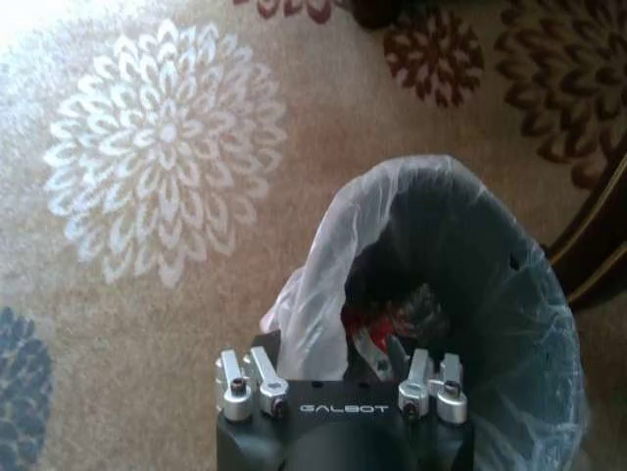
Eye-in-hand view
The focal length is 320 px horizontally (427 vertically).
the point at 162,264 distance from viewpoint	57 cm
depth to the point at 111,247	58 cm
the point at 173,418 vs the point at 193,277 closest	The point at 173,418
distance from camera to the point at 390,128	61 cm
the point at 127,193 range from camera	62 cm
